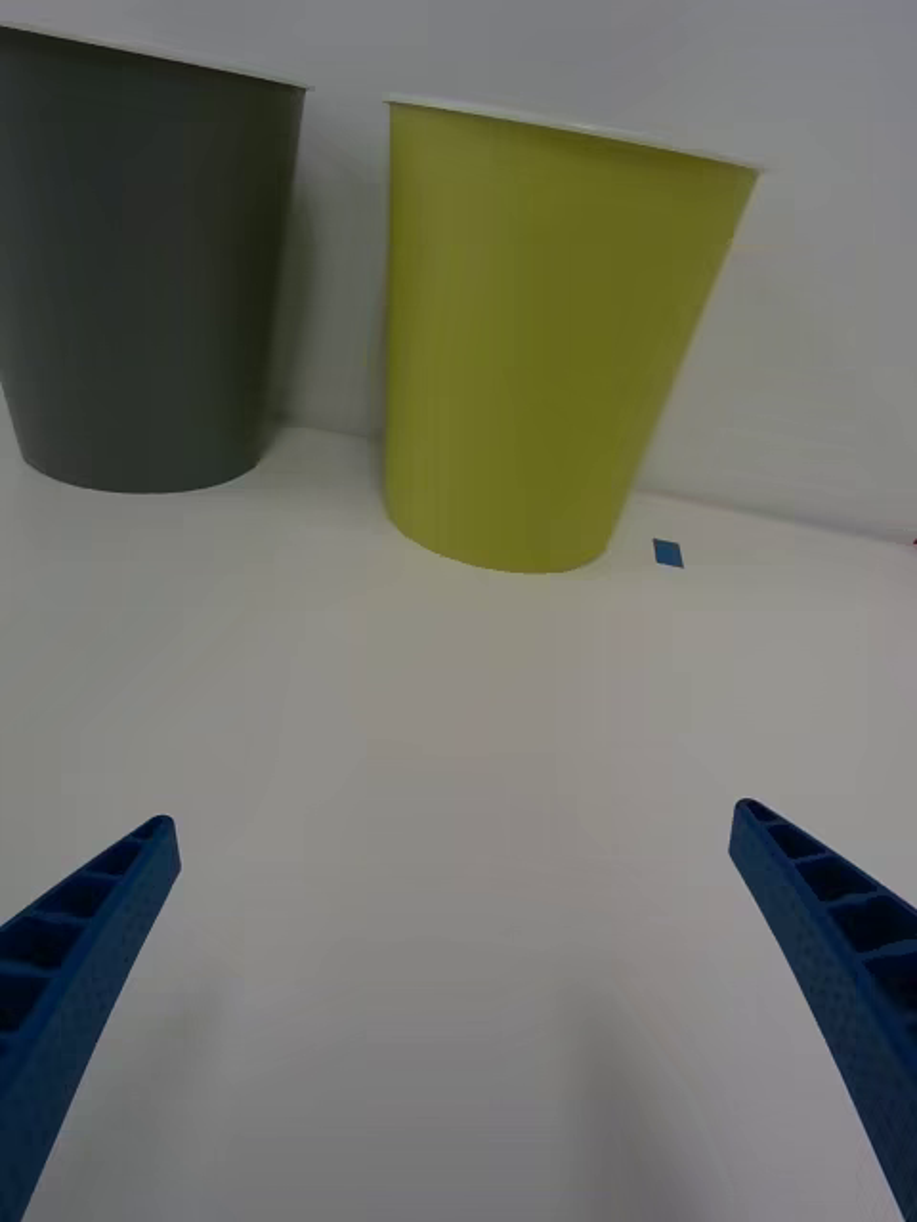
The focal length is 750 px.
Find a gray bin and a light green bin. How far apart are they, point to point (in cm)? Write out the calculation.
Gray bin: at (144, 270), depth ≈ 39.2 cm
Light green bin: at (543, 335), depth ≈ 37.5 cm
Difference in the image plane ≈ 21.3 cm
Depth difference = 39.2 - 37.5 = 1.7 cm
Total distance = √(difference in the image plane² + depth difference²) = √(21.3² + 1.7²) = 21.4 cm
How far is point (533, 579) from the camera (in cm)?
45.6
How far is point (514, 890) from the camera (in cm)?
26.4
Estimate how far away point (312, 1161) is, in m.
0.186
